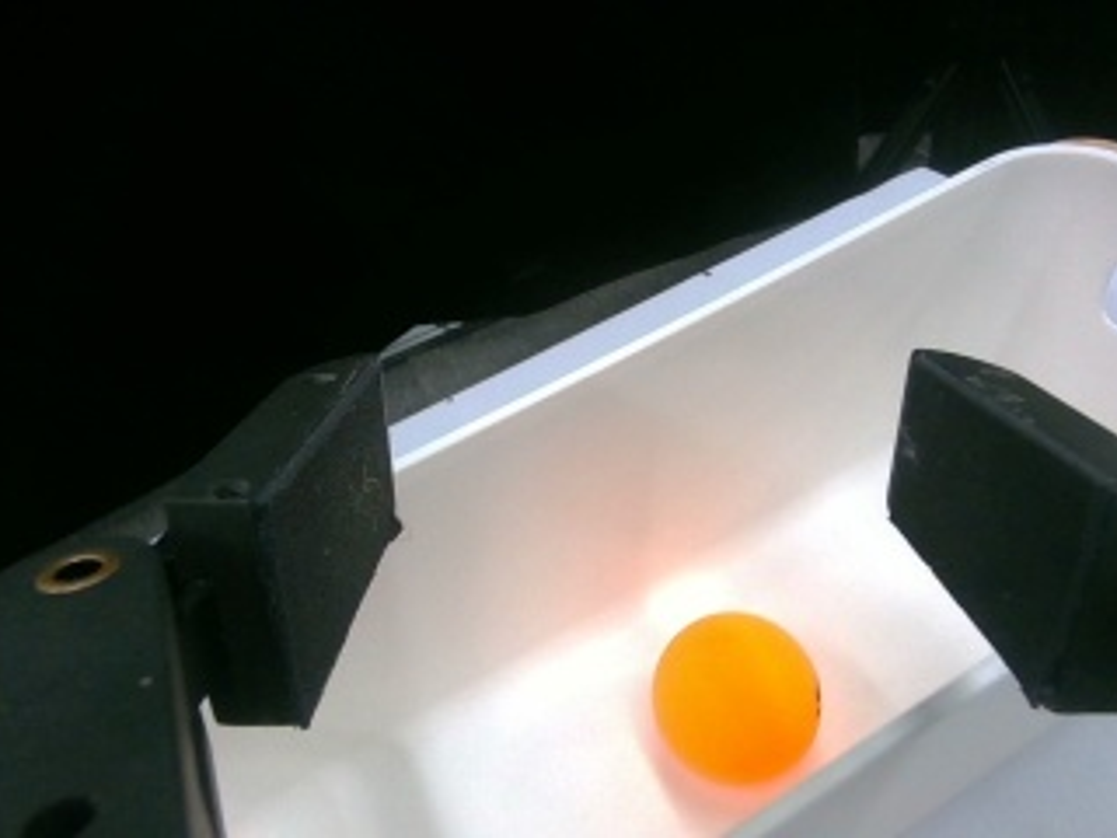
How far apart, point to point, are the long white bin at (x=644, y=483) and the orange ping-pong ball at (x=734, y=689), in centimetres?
5.4

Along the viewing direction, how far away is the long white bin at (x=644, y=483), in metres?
0.197

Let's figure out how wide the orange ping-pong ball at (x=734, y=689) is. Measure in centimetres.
3.9

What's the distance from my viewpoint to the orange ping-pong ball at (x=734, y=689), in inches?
7.0

